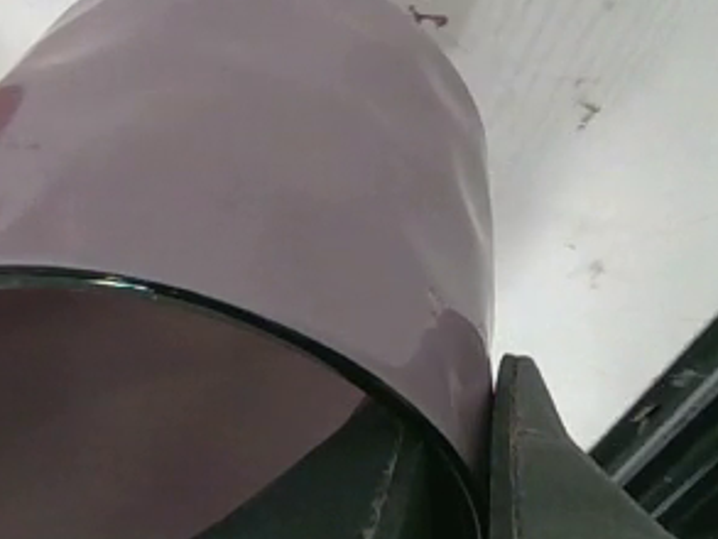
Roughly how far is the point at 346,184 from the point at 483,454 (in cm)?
3.8

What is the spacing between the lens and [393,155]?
127 millimetres

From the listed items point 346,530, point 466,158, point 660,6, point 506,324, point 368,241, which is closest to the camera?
point 346,530

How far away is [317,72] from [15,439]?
0.245 feet

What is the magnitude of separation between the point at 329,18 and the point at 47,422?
77 millimetres

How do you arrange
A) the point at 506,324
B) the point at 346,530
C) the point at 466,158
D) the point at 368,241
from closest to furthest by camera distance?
the point at 346,530
the point at 368,241
the point at 466,158
the point at 506,324

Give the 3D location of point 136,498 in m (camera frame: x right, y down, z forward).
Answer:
(-0.035, 0.037, 0.162)

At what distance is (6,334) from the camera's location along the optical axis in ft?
0.520

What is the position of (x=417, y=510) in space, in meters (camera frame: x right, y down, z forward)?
(0.005, 0.021, 0.086)

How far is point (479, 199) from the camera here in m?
0.145

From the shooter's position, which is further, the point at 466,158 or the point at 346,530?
the point at 466,158

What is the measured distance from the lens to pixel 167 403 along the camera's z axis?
170 mm

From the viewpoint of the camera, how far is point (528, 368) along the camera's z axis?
0.129 metres

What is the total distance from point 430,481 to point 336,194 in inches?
1.52

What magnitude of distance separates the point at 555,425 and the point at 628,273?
14.9cm

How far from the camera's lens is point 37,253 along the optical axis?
100 millimetres

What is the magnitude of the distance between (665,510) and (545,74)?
0.528ft

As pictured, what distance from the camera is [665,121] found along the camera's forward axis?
0.716 ft

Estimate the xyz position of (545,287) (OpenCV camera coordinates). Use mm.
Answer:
(50, 5, 256)

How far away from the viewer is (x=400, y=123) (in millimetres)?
133

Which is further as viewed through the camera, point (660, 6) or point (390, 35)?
point (660, 6)

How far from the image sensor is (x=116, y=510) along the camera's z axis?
16.0cm

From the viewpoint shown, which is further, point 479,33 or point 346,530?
point 479,33
